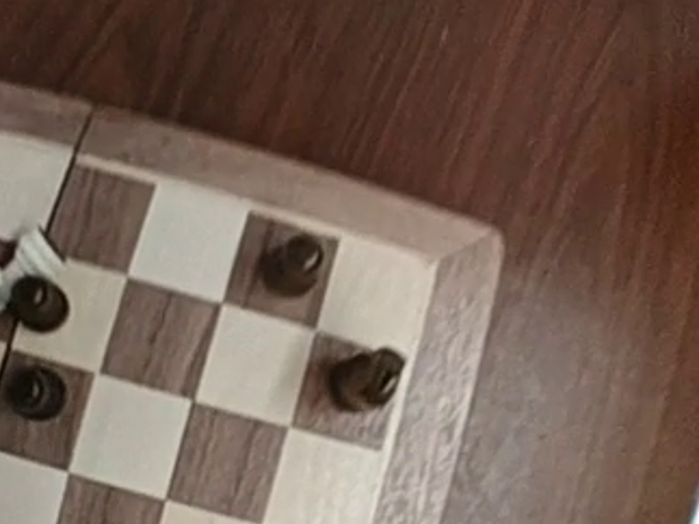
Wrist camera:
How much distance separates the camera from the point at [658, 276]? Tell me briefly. About 28.7cm from the camera.
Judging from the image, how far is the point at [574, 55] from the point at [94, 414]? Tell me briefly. Estimated: 24.3cm.
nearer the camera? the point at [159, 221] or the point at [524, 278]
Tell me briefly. the point at [159, 221]
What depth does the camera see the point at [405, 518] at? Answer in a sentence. It's about 21.5cm away.
